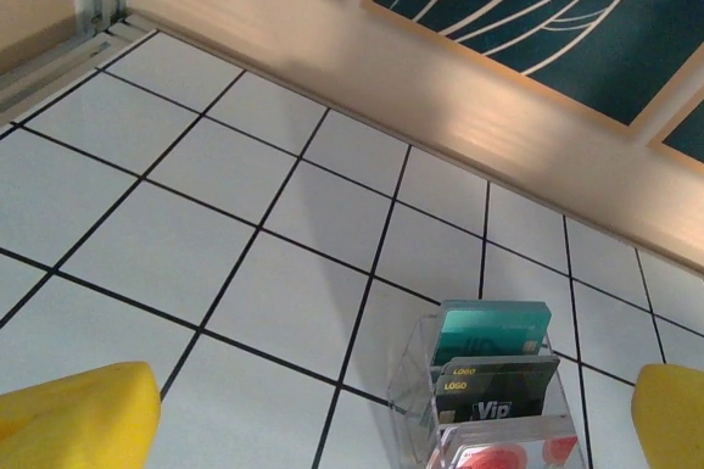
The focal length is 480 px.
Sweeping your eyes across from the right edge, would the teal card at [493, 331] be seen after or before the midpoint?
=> before
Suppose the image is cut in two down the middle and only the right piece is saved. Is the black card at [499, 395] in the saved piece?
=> yes
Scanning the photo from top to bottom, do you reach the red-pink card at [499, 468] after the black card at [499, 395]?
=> yes
